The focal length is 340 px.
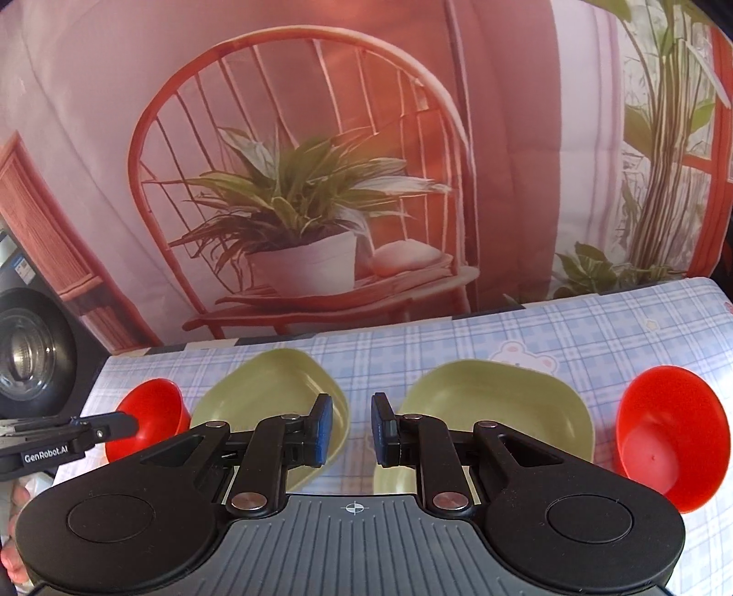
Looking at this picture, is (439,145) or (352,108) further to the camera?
(439,145)

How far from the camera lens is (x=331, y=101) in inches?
11.22

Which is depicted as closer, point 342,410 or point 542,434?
point 542,434

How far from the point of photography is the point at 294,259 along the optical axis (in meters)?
0.430

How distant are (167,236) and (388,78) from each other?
1.109ft

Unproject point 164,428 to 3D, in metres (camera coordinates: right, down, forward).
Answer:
(-0.216, 0.127, 0.343)

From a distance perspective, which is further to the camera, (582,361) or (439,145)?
(439,145)

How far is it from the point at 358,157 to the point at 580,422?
1.043 feet

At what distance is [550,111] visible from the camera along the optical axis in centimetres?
26.9

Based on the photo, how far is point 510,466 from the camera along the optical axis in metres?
0.064

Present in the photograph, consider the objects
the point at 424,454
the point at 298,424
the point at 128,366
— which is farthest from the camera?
the point at 128,366

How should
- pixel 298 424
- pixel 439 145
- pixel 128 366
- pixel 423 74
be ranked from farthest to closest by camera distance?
1. pixel 128 366
2. pixel 439 145
3. pixel 423 74
4. pixel 298 424

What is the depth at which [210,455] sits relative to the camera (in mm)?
72

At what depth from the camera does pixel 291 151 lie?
1.074 ft

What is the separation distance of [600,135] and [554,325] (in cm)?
23.5

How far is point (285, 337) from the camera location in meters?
0.425

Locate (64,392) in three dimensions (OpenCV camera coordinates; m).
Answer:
(-1.082, 0.278, 0.935)

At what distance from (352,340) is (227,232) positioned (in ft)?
0.682

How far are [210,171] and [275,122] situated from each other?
97mm

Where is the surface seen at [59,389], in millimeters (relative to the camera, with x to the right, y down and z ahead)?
(-1089, 265, 916)

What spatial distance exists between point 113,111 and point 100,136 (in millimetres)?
42

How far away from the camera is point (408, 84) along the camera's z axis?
0.269 metres

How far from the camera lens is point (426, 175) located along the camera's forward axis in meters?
0.344
